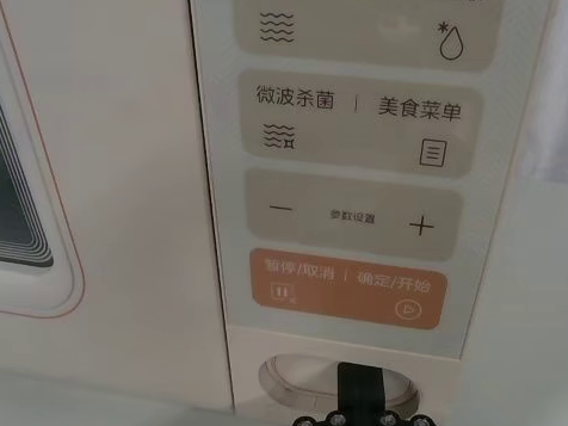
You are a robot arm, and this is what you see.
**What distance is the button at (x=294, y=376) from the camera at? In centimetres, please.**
It's roughly 16.8 centimetres from the lens.

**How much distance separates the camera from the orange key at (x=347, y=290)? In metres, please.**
I'd estimate 0.142 metres.

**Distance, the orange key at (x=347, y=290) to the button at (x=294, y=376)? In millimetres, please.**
47 millimetres

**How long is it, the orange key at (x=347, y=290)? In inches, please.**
2.3 inches end to end.

